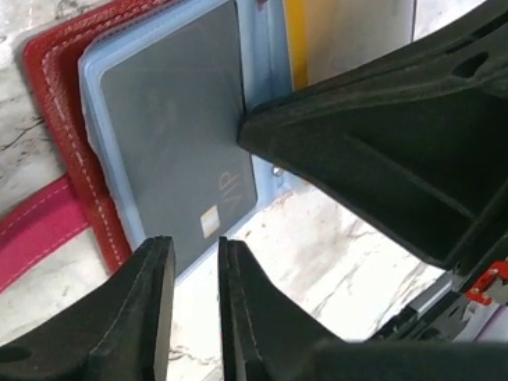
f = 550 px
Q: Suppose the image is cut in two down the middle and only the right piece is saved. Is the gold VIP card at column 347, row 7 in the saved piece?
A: yes
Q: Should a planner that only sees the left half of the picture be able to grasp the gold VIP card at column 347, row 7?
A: no
